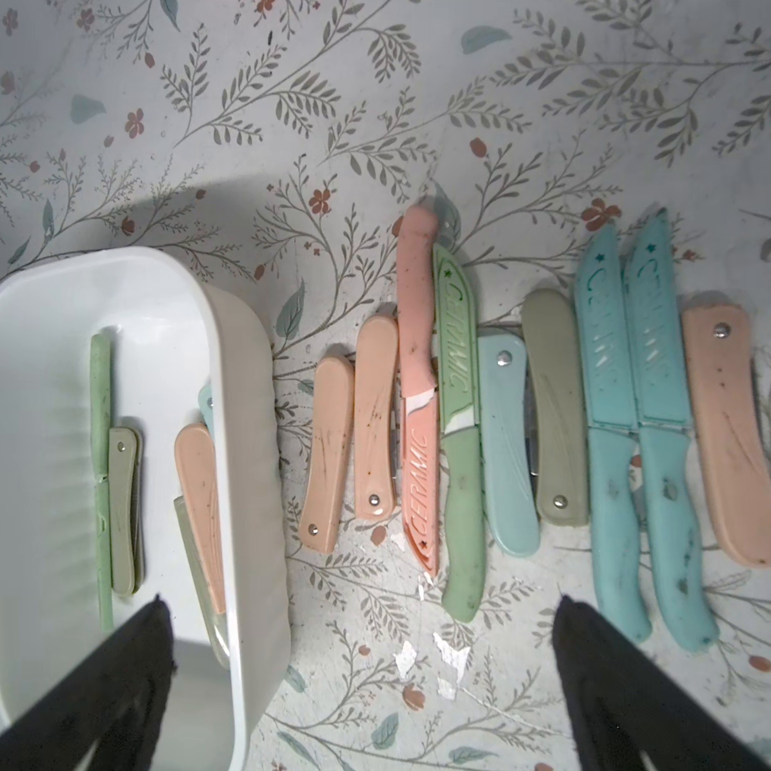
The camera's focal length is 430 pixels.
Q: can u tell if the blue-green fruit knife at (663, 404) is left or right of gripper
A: right
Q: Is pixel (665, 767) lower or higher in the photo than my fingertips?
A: lower
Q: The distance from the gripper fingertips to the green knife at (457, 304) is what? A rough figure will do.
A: 15 cm
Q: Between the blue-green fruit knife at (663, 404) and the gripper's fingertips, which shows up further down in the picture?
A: the gripper's fingertips
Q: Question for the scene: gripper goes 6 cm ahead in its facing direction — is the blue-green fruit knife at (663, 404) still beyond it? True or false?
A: true
